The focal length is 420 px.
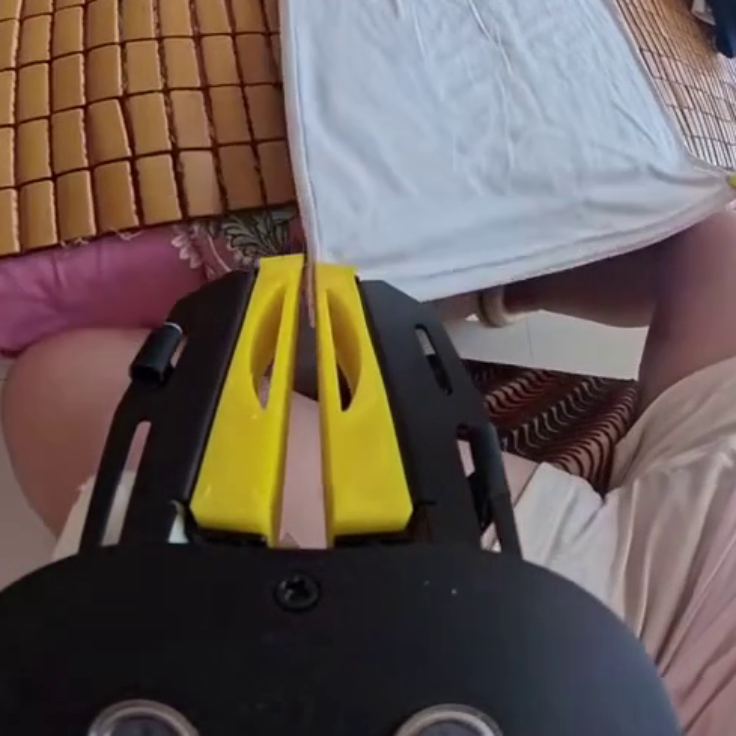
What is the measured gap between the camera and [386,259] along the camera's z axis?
0.766ft

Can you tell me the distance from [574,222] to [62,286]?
1.183 ft

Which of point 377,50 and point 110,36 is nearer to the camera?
point 110,36

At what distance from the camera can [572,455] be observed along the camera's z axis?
1.081 ft

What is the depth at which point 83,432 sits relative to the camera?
0.170 meters

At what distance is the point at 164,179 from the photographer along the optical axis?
0.596 feet

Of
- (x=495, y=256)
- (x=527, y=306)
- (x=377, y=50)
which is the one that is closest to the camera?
(x=377, y=50)

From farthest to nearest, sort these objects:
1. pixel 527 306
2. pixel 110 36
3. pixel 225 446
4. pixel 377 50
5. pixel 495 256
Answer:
pixel 527 306 → pixel 495 256 → pixel 377 50 → pixel 110 36 → pixel 225 446

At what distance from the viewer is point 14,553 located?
564 mm

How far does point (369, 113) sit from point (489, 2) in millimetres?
180

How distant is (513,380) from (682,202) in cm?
28.2

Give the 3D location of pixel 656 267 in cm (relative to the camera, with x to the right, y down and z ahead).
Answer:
(37.3, -10.5, 46.6)

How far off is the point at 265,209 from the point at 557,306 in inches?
24.50

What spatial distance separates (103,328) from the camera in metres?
0.206

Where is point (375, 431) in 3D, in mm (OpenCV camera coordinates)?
(1, 12, 79)

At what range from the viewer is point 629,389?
1.218ft

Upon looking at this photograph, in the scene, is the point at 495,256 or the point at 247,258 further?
the point at 495,256

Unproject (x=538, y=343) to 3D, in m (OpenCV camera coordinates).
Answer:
(0.387, -0.041, 0.934)

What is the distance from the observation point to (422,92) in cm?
23.1

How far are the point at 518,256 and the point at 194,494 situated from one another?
273 millimetres

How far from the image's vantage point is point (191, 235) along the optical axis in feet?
0.651

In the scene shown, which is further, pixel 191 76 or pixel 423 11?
pixel 423 11

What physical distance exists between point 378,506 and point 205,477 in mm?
29
